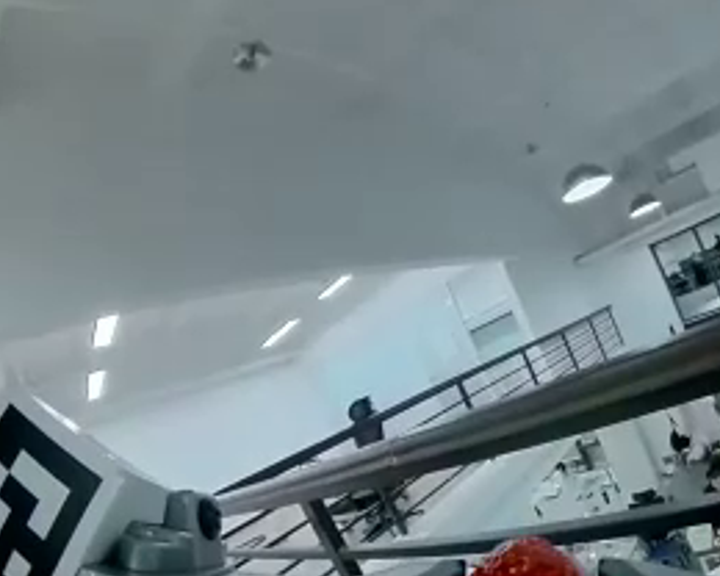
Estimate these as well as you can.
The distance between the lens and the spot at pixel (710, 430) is 502.5 cm.
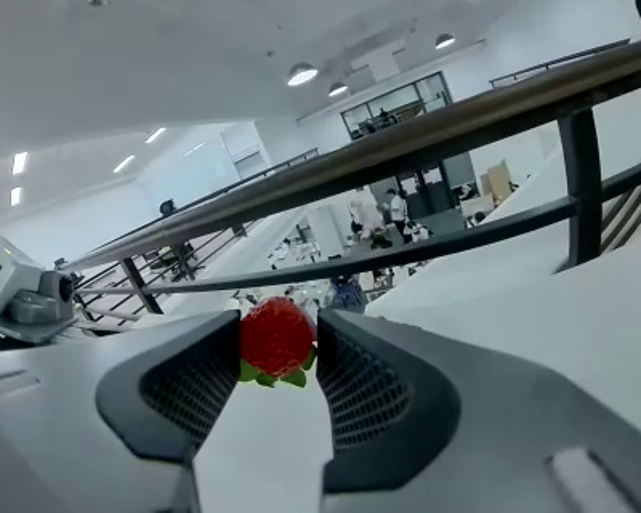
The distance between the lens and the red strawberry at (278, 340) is 14.2 cm.
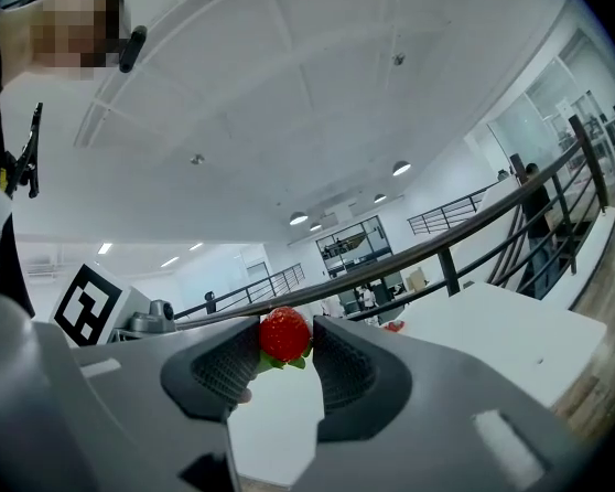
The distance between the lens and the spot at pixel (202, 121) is 178.8 cm.
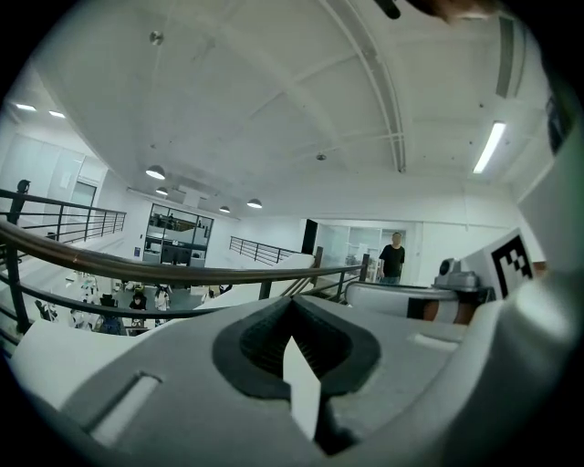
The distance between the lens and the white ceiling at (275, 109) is 218.3 cm.
